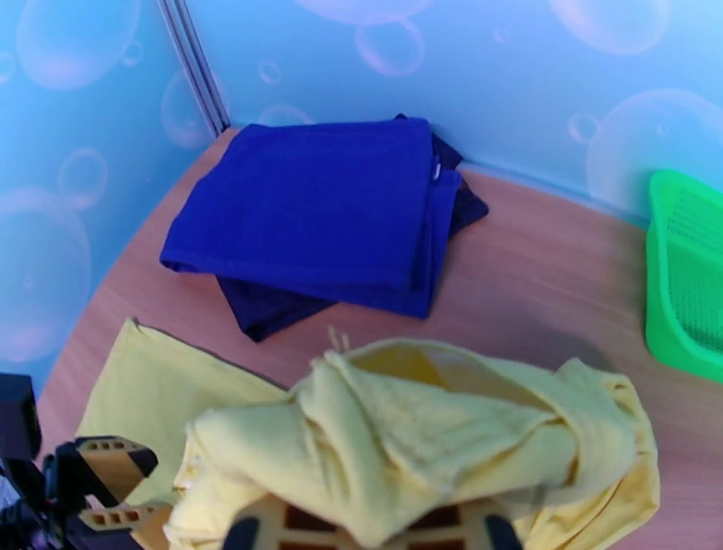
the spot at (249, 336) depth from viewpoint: 39.5 centimeters
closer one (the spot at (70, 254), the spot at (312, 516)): the spot at (312, 516)
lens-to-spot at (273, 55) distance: 51.8 centimeters
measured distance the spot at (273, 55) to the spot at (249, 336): 44.5 centimeters
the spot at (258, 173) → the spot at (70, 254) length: 36.9 centimeters
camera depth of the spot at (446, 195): 40.4 centimeters
